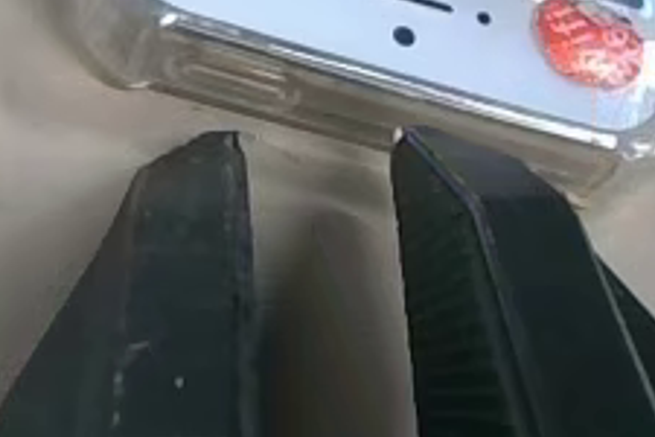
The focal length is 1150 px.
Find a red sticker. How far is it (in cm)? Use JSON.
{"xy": [586, 42], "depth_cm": 10.8}
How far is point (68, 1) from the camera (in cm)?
10.9
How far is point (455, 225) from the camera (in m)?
0.083
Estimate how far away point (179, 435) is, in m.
0.062
